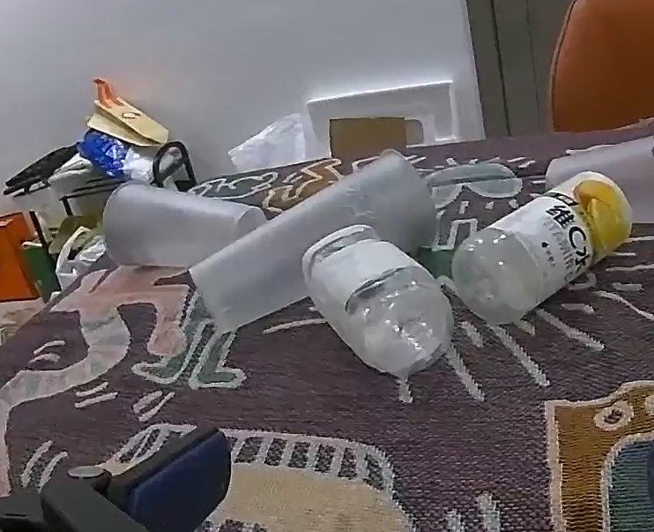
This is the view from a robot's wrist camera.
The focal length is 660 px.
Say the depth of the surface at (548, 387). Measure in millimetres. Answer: 351mm
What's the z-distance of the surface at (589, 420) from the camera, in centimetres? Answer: 32cm
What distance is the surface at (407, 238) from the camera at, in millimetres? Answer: 503mm
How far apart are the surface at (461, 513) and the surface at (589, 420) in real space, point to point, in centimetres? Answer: 9cm
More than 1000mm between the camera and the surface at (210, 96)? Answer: Yes
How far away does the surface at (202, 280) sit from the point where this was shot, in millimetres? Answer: 470mm
